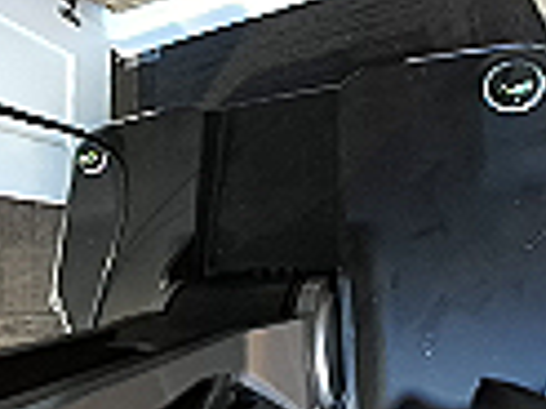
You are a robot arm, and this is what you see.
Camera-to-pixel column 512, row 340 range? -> Around 33.5 centimeters.
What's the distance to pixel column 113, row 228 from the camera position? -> 54.1 centimeters from the camera.
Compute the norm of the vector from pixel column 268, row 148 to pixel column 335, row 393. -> Around 31.1 centimeters, point to point.
